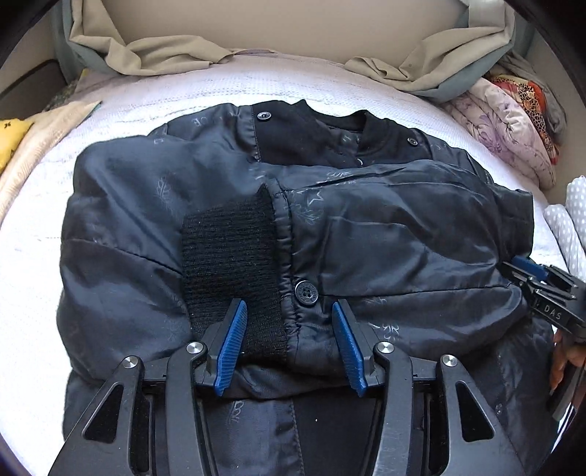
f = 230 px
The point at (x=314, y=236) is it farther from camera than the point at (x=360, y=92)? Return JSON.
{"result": false}
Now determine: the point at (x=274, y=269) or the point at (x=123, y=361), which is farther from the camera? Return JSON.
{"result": "point at (x=274, y=269)"}
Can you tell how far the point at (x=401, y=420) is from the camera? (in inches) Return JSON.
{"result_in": 1.6}
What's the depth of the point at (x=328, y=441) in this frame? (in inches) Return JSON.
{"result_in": 3.2}
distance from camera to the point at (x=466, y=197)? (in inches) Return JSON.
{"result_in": 4.5}
